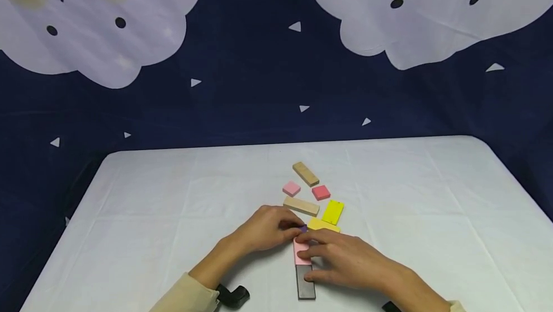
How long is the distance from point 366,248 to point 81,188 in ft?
2.19

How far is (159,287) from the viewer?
1.490 feet

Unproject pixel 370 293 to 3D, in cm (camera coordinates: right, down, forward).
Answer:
(15.7, 25.7, 44.3)

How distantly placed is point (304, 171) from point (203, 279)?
1.159ft

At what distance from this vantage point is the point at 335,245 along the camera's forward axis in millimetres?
420

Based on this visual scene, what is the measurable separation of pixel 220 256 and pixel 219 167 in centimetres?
30.1

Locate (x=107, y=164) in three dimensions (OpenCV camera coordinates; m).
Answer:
(-0.463, 0.024, 0.681)

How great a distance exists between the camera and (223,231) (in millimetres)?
535

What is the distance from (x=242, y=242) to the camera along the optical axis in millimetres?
433

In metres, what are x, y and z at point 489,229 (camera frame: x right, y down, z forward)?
(0.409, 0.158, 0.542)

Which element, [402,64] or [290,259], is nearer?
[290,259]

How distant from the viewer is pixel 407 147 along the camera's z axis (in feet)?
2.35

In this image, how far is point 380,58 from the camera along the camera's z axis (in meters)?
0.55

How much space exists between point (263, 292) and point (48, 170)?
0.58 metres

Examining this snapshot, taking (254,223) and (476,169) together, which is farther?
(476,169)

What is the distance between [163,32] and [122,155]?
0.41 metres

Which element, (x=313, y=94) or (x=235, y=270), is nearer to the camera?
(x=235, y=270)

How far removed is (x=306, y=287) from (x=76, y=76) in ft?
2.20

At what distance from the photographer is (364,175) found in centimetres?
64.4

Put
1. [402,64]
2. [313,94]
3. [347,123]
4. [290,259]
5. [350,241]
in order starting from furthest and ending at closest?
[347,123] → [313,94] → [402,64] → [290,259] → [350,241]

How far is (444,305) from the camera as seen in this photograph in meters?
0.35

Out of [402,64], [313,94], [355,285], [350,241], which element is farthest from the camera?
[313,94]

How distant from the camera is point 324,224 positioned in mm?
536
